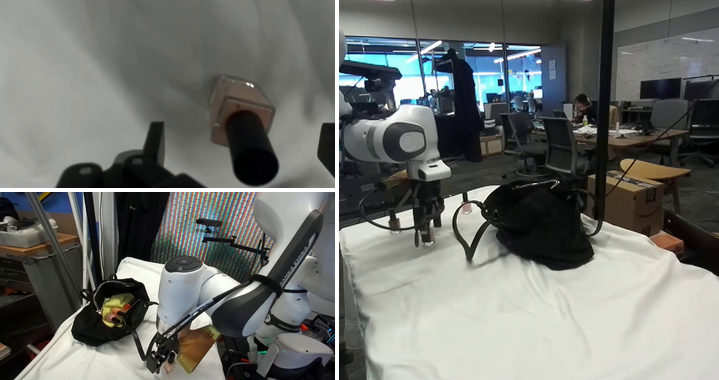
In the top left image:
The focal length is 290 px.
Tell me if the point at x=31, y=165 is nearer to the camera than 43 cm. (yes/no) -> Yes
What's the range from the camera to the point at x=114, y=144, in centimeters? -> 20.1 cm or so.
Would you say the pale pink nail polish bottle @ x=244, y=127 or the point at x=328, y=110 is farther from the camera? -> The point at x=328, y=110 sits farther back.
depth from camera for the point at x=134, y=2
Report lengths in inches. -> 6.6 in, roughly.
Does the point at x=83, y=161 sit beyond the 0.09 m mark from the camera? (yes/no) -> Yes
